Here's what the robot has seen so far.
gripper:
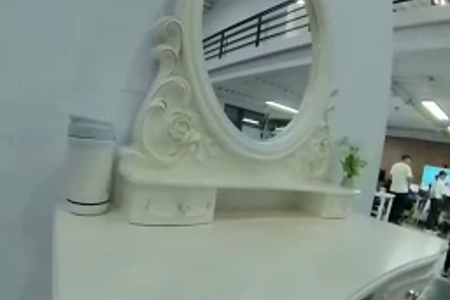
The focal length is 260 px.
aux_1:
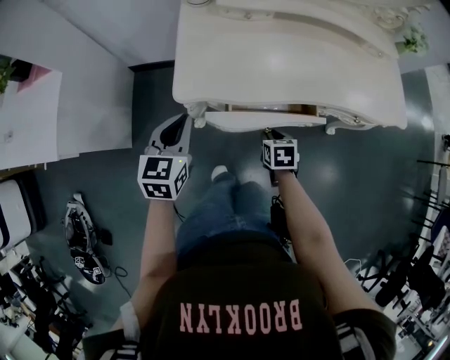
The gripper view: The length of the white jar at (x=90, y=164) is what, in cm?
16.2
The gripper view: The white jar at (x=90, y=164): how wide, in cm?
8.4
